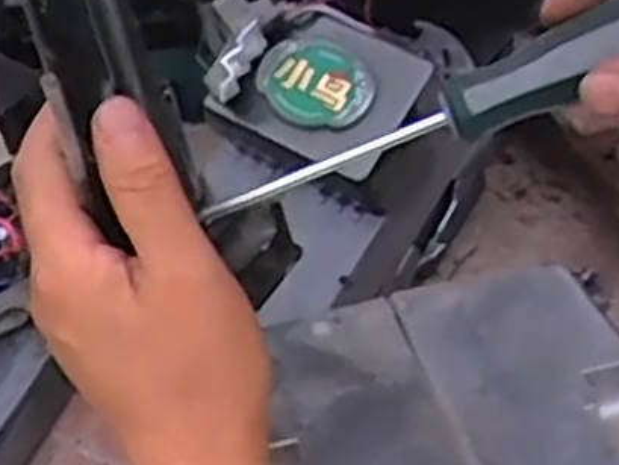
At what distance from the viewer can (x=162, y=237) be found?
0.319 meters

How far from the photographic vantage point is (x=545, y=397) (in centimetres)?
41.0

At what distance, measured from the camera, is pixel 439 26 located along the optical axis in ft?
2.783

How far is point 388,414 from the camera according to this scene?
1.354 ft

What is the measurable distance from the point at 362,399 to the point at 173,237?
13.9 cm

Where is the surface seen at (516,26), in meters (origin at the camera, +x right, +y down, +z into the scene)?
(0.176, -0.174, 0.862)

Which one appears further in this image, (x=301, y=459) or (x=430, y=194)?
(x=430, y=194)

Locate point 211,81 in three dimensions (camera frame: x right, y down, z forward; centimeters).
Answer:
(-7.3, -11.3, 77.6)

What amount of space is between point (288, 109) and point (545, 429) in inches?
17.32

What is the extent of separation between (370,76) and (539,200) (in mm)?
306

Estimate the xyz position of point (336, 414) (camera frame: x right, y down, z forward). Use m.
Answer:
(0.011, 0.074, 0.417)

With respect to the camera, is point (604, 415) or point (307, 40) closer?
point (604, 415)

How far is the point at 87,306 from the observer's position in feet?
1.081

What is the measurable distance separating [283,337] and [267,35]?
0.364m

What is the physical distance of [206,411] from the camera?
32.3 cm

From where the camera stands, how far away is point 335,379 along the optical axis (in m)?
0.442

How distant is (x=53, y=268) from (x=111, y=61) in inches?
2.71

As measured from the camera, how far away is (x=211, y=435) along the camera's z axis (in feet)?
1.064

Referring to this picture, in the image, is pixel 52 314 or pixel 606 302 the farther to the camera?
pixel 606 302

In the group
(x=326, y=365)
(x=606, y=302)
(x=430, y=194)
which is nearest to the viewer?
(x=326, y=365)

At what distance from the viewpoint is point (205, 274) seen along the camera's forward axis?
323 mm

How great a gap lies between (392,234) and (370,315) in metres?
0.312

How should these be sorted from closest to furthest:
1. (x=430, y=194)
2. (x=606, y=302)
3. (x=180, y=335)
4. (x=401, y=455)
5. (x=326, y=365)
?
(x=180, y=335) < (x=401, y=455) < (x=326, y=365) < (x=430, y=194) < (x=606, y=302)
